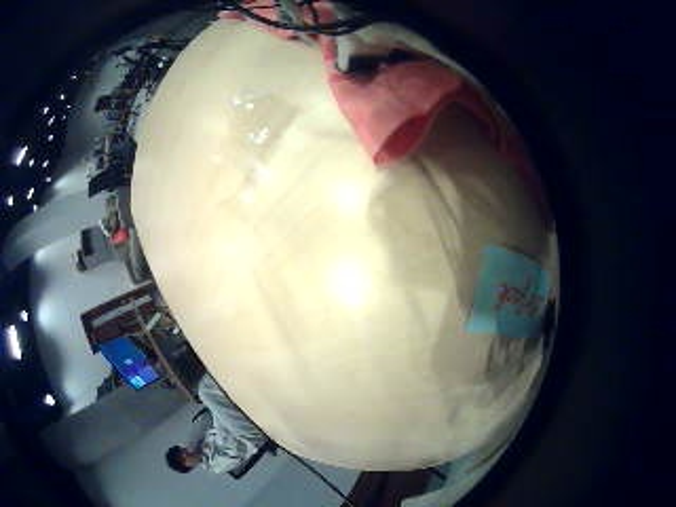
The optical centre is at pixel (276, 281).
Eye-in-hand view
1. what is distance of point (307, 374) to the camera
11.0 cm.
2. Point (307, 374) from point (273, 176), distance?
13.5 cm.
3. From the camera, how far is point (360, 404)?
9.0 cm.
4. Give me the depth of point (303, 351).
10.4 cm.
